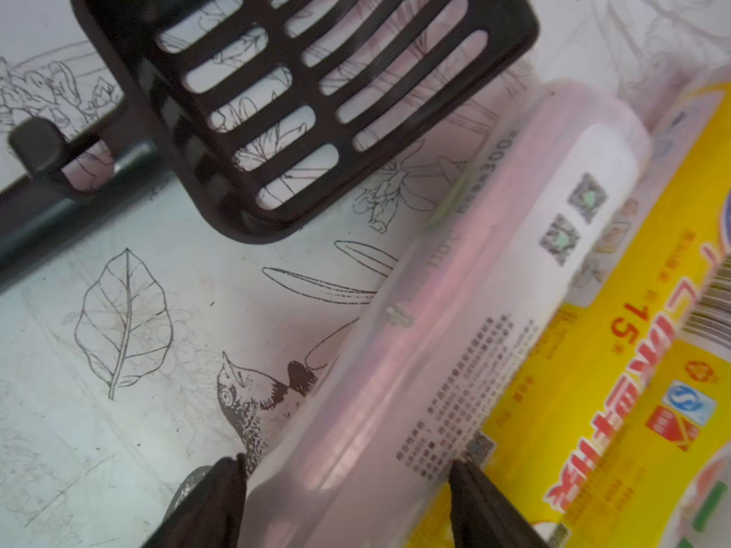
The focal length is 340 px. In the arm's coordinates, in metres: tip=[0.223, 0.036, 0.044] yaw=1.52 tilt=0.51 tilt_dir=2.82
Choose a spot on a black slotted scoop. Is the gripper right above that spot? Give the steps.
Black slotted scoop: pixel (160, 134)
Spot straight below the gripper: (349, 478)
Offset right in the picture ≈ -0.056 m
Offset up in the picture ≈ 0.094 m
Picture right, in the arm's axes = (cos(yaw), sin(yaw)) = (cos(1.52), sin(1.52)) = (0.051, 0.999)
Picture up, in the arm's axes = (-sin(yaw), cos(yaw)) = (-0.999, 0.051)
Move = offset right × picture right + offset up × picture up = -0.056 × (0.051, 0.999) + 0.094 × (-0.999, 0.051) = (-0.097, -0.051) m
New position = tip + move = (0.223, 0.036) + (-0.097, -0.051) = (0.126, -0.015) m
Distance to move = √((-0.097)² + (-0.051)²) = 0.110 m
Lined up (within 0.02 m)? 0.110 ≥ 0.02, so no
